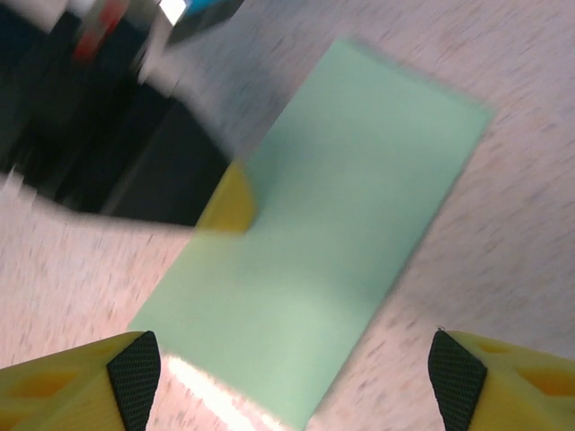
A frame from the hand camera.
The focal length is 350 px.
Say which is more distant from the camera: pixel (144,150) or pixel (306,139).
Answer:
pixel (306,139)
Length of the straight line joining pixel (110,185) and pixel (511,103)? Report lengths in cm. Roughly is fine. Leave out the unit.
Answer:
20
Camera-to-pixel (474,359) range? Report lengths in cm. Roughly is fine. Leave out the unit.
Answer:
7
